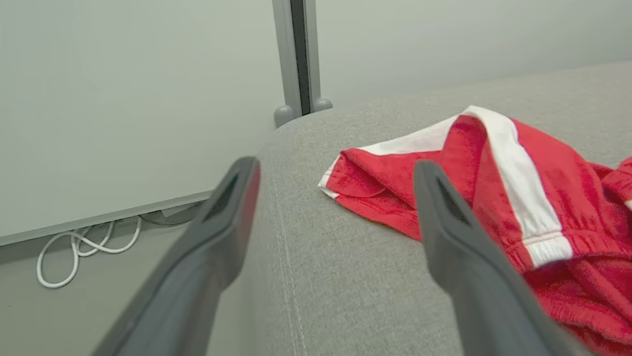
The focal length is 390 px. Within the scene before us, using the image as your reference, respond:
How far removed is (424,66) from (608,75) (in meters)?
0.360

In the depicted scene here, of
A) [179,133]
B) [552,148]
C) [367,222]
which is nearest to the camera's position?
[552,148]

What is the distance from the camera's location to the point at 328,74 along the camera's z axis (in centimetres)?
74.8

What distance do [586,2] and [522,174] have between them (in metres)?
0.817

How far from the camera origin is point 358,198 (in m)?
0.329

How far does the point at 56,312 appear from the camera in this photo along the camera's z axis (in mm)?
710

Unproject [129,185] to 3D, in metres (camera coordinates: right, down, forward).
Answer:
(-0.359, 0.013, 0.774)

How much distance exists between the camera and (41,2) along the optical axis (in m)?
0.568

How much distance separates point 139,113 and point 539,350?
2.425 feet

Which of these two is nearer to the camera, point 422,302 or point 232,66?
point 422,302

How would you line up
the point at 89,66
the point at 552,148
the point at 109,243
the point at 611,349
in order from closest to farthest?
the point at 611,349 → the point at 552,148 → the point at 89,66 → the point at 109,243

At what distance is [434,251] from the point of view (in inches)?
3.40

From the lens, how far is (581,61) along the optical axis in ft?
2.851

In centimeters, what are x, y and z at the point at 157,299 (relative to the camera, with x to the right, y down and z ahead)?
(-2.7, 2.1, 6.9)

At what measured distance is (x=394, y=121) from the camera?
0.434m

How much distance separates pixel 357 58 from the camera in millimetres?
740

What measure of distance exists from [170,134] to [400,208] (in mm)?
554

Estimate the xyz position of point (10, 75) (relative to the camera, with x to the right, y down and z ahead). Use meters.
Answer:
(-0.476, -0.160, 0.614)

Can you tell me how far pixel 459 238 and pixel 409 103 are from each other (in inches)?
16.30

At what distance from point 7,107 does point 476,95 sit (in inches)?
28.27

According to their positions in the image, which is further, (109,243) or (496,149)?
(109,243)

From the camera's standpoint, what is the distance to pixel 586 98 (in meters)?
0.420

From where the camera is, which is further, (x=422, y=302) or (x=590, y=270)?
(x=422, y=302)
